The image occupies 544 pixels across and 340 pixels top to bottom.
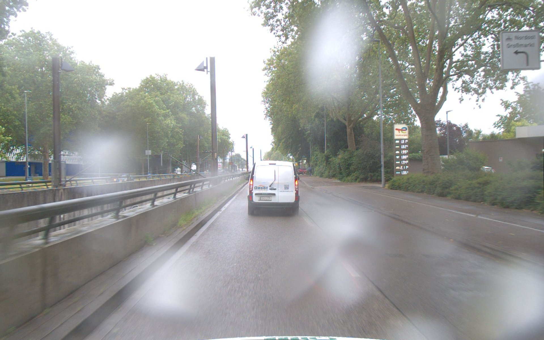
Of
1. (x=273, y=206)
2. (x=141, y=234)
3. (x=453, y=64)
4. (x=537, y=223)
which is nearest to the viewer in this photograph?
(x=141, y=234)

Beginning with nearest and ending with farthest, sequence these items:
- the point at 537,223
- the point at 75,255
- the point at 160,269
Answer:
the point at 75,255 < the point at 160,269 < the point at 537,223

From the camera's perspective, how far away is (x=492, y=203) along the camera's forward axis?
17.1 metres

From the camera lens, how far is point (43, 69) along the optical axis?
218 ft

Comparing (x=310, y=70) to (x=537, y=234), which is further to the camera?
(x=310, y=70)

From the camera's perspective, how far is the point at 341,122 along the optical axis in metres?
55.1

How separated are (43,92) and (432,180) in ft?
205

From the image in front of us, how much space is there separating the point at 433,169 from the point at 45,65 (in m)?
57.5

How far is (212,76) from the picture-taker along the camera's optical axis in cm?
2299

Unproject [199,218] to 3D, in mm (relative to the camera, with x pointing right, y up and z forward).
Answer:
(-2157, -1367, 12776)

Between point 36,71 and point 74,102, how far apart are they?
21.0 feet

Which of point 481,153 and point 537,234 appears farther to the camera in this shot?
point 481,153

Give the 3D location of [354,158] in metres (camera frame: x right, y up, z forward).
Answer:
(8.04, 0.85, 46.99)

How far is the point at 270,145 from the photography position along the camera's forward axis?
14.7 meters

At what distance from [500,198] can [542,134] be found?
22278 millimetres

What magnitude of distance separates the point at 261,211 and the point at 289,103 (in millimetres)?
41125

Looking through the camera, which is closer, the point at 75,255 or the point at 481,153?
the point at 75,255

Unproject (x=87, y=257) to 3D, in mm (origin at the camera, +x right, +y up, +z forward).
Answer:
(-2238, -1017, 5426)

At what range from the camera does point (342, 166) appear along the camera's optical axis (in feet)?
160

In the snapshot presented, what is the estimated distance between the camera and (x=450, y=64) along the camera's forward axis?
2983cm

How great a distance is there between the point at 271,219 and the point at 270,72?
110 feet

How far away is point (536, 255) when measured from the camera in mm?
7722

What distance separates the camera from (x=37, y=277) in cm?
426
